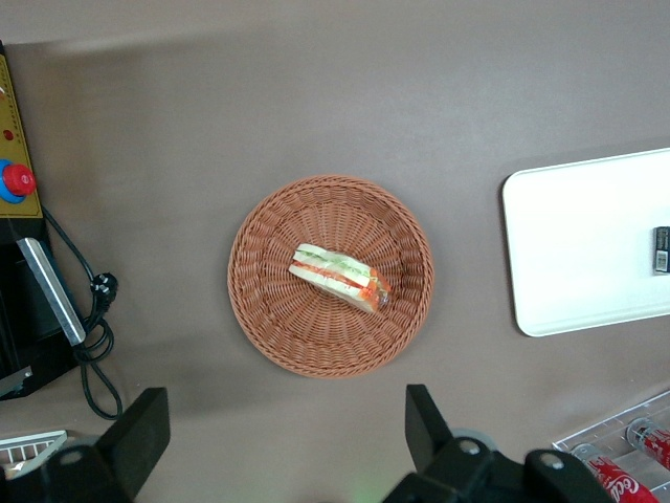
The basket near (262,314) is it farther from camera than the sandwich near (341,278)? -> yes
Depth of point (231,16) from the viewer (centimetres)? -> I'd say 59.1 centimetres.
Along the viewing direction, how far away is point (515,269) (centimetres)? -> It's roughly 64.2 centimetres from the lens.
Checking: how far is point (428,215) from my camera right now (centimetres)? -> 63.1 centimetres.
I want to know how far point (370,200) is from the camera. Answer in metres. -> About 0.589 metres.
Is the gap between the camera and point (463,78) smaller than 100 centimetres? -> yes
